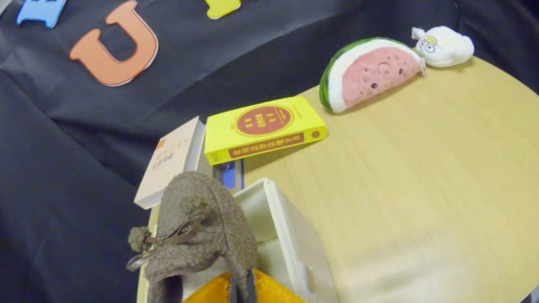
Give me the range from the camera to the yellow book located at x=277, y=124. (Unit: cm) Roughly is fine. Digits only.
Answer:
49
